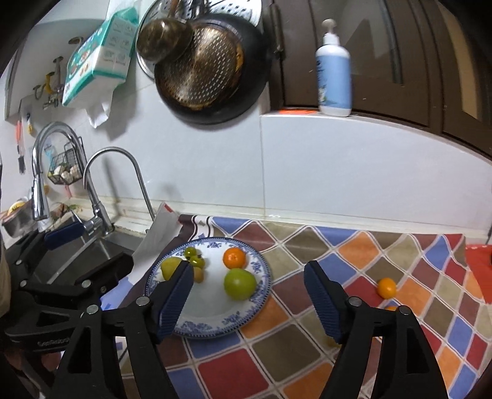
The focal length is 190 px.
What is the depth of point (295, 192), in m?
0.351
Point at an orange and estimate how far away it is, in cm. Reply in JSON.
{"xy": [234, 258], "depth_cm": 30.9}
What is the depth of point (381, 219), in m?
0.318
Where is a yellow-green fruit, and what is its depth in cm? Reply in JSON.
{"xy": [169, 265], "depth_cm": 28.2}
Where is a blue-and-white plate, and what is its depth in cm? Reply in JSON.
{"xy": [209, 315], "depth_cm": 24.4}
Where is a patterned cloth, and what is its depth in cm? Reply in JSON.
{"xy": [282, 354], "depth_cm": 18.8}
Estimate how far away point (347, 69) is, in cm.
21.4
